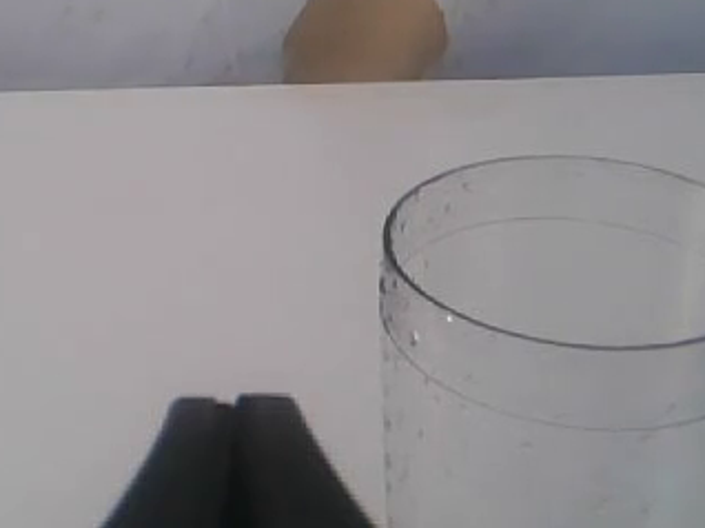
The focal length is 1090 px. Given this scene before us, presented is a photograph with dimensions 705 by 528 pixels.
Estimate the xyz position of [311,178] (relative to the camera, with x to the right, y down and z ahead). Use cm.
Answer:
(-2.2, -4.6, 59.5)

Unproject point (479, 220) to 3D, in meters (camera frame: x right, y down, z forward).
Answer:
(0.033, -0.011, 0.288)

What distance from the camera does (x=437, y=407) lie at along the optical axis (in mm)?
255

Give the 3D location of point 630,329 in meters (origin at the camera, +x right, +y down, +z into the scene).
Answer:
(0.075, 0.017, 0.315)

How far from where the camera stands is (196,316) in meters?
0.481

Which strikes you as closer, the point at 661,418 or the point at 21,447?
the point at 661,418

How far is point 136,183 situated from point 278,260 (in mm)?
113

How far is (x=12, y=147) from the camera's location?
622 millimetres

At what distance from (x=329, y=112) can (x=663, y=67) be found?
9.26 inches

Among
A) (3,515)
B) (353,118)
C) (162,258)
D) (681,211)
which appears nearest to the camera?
(681,211)

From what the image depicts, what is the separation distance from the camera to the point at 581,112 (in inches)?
26.47

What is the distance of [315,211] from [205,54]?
8.00 inches

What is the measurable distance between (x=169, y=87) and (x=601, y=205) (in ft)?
1.556

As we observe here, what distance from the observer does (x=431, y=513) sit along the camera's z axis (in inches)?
10.66

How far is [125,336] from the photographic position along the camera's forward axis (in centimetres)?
46.7

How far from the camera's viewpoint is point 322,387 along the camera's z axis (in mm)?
442

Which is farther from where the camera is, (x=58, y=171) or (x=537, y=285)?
(x=58, y=171)

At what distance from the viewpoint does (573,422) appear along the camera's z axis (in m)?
0.245

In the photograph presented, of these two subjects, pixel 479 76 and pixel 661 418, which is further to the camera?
pixel 479 76

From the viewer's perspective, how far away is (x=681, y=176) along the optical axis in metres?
0.601

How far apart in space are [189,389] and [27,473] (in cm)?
7.3

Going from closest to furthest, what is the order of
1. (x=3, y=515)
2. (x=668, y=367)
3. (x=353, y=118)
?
(x=668, y=367) → (x=3, y=515) → (x=353, y=118)

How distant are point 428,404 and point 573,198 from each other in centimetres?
7.6
